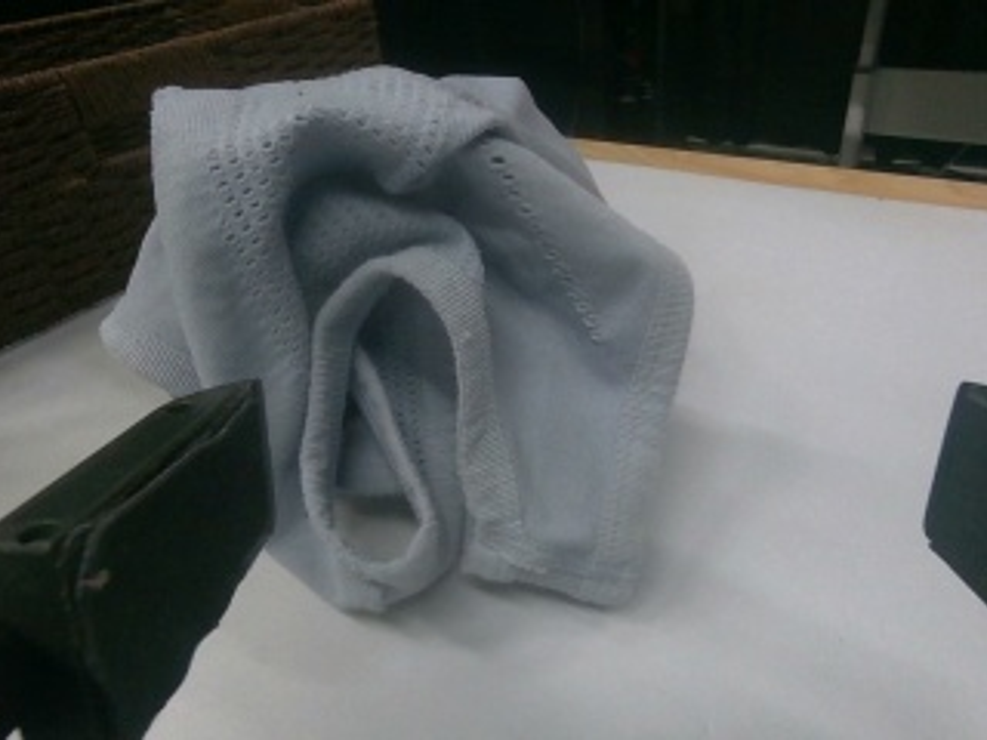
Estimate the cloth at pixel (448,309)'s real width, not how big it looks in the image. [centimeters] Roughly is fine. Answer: 16 cm
